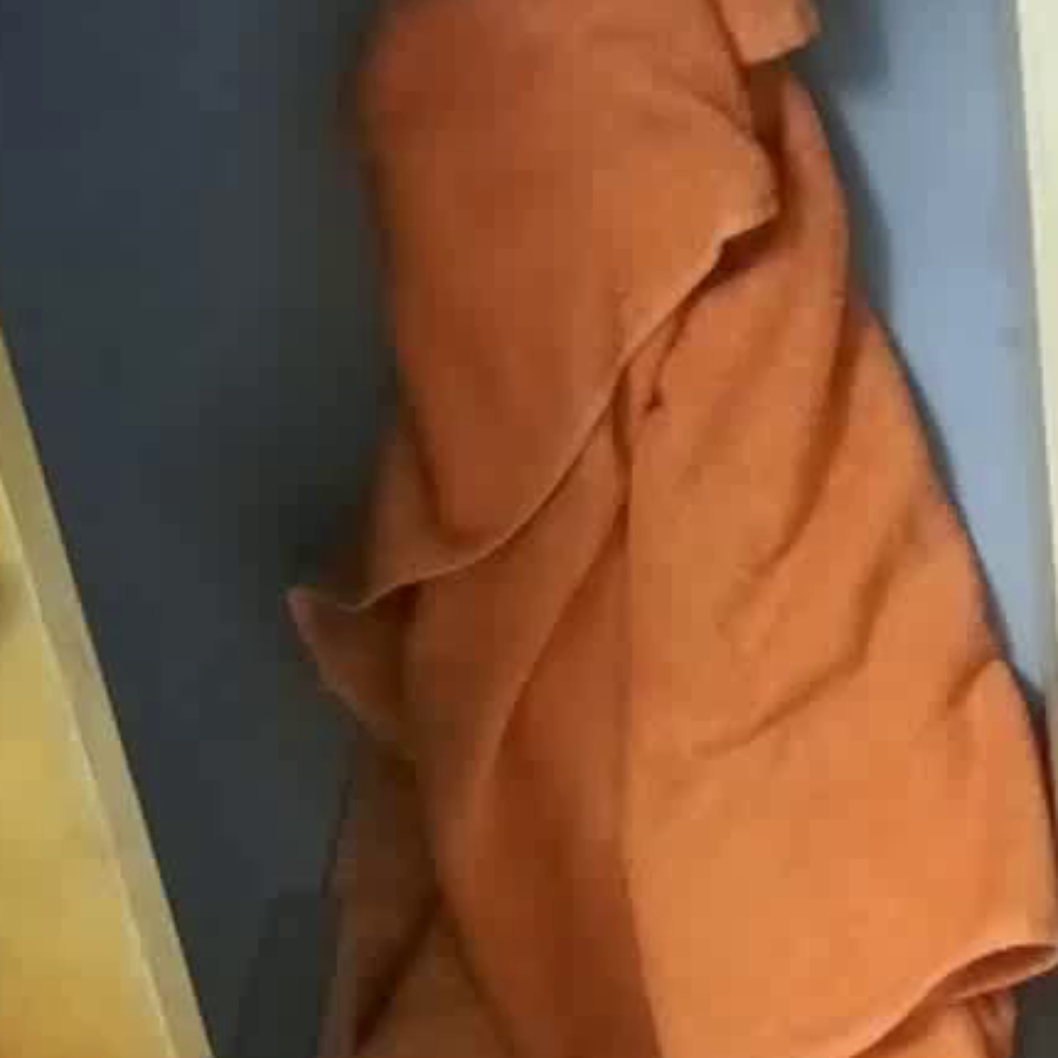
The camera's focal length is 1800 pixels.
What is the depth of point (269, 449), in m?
0.72
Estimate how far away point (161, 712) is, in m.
0.79
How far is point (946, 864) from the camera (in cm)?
65.8
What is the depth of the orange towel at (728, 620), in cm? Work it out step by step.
Real size: about 26.1 cm
Endpoints: (305, 638), (986, 610)
Size in pixels = sqrt((986 - 305)^2 + (638 - 610)^2) = 682 px
Depth = focal length * real size / size in pixels = 1800 * 26.1 / 682 = 68.9 cm
